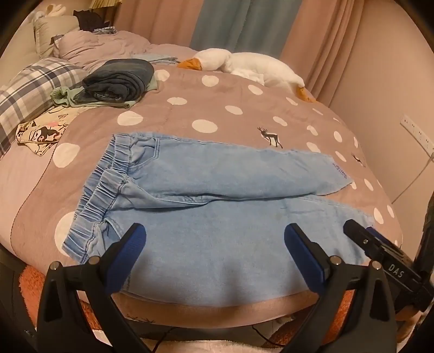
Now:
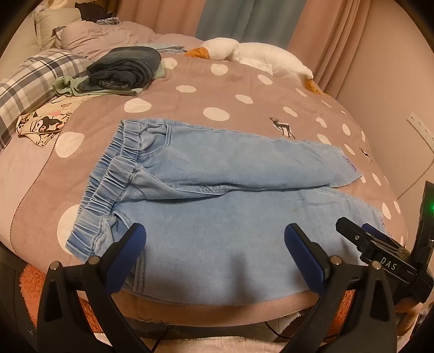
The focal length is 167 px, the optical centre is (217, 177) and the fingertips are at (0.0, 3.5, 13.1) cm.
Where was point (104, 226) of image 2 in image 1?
[96, 230]
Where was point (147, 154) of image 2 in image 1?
[136, 166]
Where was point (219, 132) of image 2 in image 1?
[205, 144]
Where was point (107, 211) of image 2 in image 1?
[99, 218]
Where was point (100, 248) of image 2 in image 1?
[92, 250]
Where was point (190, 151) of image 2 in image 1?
[176, 163]
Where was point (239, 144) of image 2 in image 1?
[223, 155]
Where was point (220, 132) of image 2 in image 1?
[206, 145]
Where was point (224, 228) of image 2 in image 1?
[205, 235]
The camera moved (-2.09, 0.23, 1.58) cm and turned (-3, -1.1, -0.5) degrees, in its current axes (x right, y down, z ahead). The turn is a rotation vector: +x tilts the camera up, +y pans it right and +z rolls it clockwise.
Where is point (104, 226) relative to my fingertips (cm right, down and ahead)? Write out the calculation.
Same point in image 1: (96, 230)
Lens distortion: too large to triangulate
Depth by eye ~ 13.1 cm
Right of the camera ~ -11.1 cm
Down from the camera ~ 4.8 cm
Offset = (right, down, depth) - fingertips = (-11.1, 4.8, 13.1) - (0.0, 3.5, 13.1) = (-11.1, 1.3, 0.0) cm
Would the fingertips close on that exact spot? no
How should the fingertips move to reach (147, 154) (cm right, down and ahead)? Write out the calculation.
Same point in image 1: (136, 166)
Lens distortion: small
Corrected for the turn = (136, 166) rotated by (3, 1.1, 0.5) degrees = (140, 157)
Shift in x = 140 - 147 = -7 px, too small to triangulate
Depth by eye ~ 22.8 cm
Right of the camera ~ -10.3 cm
Down from the camera ~ -3.4 cm
Offset = (right, down, depth) - fingertips = (-10.3, -3.4, 22.8) - (0.0, 3.5, 13.1) = (-10.3, -6.9, 9.7) cm
Would the fingertips close on that exact spot? no
